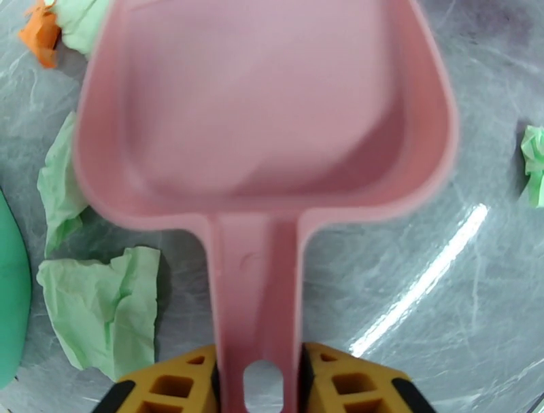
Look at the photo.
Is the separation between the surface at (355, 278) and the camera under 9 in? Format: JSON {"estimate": true}
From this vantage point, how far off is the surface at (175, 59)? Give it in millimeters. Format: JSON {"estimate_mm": 107}
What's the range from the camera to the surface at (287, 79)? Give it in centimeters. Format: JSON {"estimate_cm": 10.4}
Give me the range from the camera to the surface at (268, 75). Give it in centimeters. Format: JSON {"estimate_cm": 10.4}
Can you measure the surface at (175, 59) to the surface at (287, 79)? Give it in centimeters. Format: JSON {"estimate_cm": 5.0}
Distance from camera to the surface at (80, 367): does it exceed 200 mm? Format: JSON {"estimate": false}
